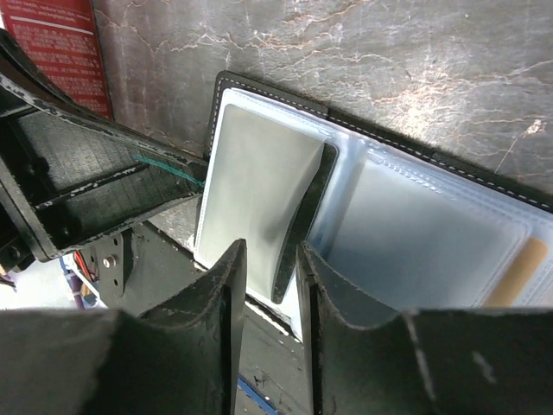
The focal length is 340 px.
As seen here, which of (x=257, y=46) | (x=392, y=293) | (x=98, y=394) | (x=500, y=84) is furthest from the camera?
(x=257, y=46)

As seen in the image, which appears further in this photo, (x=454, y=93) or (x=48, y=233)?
(x=48, y=233)

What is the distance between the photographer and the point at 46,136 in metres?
0.146

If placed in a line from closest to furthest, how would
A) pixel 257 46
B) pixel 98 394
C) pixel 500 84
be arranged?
1. pixel 98 394
2. pixel 500 84
3. pixel 257 46

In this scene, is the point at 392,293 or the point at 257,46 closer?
the point at 392,293

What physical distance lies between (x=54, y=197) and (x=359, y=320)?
13.9 centimetres

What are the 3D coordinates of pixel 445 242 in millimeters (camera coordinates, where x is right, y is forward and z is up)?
(57, 112, -11)

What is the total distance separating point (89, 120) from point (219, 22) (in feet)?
0.252

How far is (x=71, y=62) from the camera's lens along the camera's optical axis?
215mm

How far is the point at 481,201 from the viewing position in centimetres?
10.5

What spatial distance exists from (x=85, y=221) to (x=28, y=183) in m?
0.029

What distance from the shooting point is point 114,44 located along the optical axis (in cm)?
22.2

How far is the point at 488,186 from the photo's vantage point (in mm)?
107

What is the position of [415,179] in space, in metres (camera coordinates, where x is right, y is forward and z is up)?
(0.048, 0.115, 0.010)

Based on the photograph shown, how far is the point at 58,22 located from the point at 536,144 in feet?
0.842

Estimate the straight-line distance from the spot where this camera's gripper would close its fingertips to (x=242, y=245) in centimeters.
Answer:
1.4

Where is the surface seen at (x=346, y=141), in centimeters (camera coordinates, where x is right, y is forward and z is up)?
(2.6, 12.5, 2.5)

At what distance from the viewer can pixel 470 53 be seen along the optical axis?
0.104 metres

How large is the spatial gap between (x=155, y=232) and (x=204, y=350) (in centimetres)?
19.8

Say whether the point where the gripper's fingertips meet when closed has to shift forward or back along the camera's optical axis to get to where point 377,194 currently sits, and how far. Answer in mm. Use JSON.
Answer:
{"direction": "back", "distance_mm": 26}

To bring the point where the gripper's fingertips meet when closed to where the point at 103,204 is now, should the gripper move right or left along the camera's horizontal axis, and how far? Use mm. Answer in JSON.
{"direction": "left", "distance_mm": 79}

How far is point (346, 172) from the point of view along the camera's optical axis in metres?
0.127

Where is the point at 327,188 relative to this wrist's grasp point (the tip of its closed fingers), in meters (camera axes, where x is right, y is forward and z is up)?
(0.023, -0.018, 0.026)

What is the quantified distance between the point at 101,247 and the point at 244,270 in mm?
199

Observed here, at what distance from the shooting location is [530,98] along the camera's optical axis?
0.319 ft

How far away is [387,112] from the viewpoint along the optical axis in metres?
0.123

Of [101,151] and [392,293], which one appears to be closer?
[392,293]
